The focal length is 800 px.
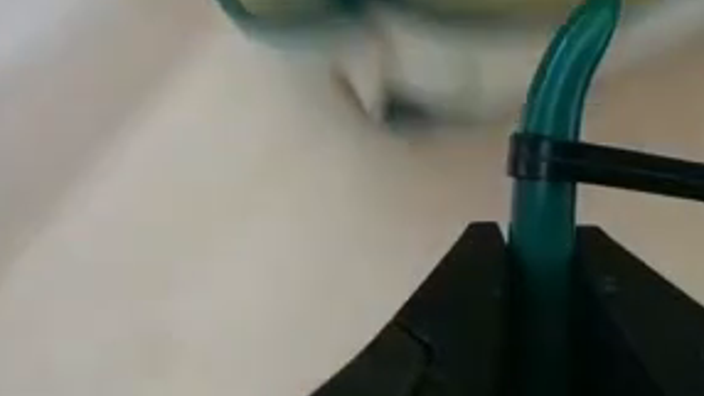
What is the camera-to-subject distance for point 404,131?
0.232 m

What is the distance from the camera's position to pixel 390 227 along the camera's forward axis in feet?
0.736

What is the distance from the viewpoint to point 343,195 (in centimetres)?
23.0

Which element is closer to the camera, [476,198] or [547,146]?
[547,146]

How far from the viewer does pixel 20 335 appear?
23.6 centimetres

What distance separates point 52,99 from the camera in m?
0.257

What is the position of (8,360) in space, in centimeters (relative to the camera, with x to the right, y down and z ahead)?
(-9.2, 4.3, 23.4)

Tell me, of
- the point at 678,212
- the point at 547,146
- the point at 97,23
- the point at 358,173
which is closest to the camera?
the point at 547,146

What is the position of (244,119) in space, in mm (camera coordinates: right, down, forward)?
(-31, -24, 243)

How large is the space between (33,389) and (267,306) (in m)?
0.066

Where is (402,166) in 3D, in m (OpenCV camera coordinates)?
(0.015, -0.009, 0.229)

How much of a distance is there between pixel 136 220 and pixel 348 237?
6.2 cm

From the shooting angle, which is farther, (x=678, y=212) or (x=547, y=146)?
(x=678, y=212)

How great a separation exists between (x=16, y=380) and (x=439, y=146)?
0.430ft

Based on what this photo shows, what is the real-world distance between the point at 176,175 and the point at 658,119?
141mm

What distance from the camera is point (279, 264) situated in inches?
8.95

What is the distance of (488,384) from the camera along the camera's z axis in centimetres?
6.4

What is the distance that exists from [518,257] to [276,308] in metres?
0.137

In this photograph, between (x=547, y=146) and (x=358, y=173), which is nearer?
(x=547, y=146)

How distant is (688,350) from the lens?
68 mm

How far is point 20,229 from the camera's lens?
24.6cm

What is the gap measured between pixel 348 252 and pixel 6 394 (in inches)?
3.88

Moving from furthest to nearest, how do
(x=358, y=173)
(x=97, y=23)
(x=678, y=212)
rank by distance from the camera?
1. (x=97, y=23)
2. (x=358, y=173)
3. (x=678, y=212)
